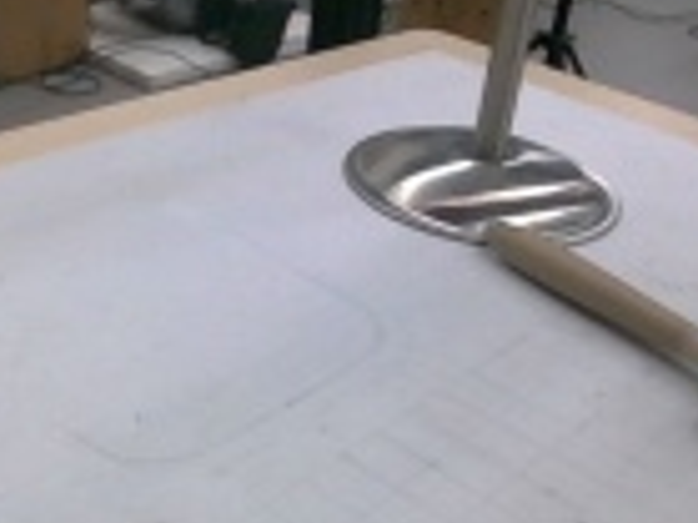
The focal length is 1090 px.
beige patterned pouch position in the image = not in frame
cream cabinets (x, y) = cream cabinets not visible
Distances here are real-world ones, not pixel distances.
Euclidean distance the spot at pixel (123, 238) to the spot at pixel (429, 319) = 15 cm
